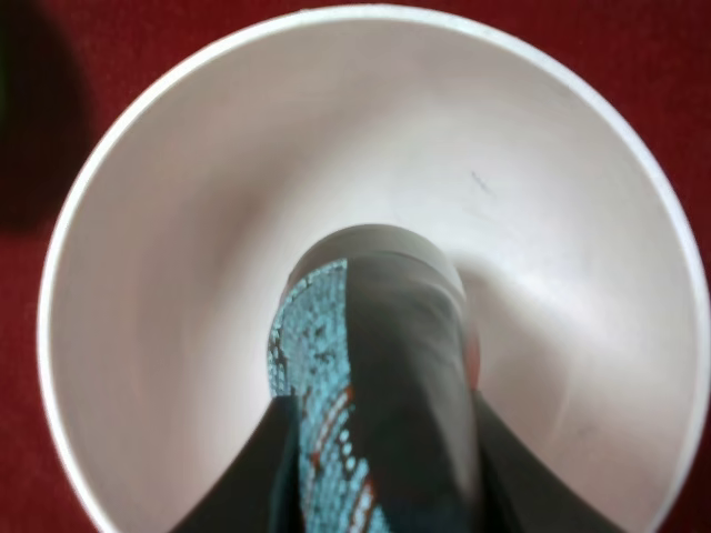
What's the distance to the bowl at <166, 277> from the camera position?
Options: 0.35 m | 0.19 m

0.19 m

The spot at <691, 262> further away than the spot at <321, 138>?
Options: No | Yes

No

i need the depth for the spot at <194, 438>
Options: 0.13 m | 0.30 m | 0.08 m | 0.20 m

0.20 m

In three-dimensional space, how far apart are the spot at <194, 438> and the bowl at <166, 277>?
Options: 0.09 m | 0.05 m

0.05 m

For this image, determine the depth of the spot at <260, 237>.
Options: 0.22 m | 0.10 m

0.22 m

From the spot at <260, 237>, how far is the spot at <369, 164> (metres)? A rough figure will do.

0.04 m.

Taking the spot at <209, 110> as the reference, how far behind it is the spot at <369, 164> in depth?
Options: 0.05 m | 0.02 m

0.05 m

